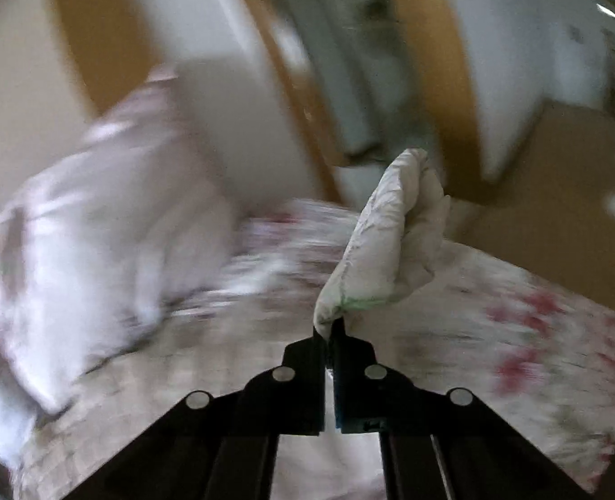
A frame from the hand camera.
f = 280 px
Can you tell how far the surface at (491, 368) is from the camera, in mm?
160
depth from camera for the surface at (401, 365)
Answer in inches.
7.9
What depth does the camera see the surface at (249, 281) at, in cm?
36.9
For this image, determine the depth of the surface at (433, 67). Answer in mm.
972
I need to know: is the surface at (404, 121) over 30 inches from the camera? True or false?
True
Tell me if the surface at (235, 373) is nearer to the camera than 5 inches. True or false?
False
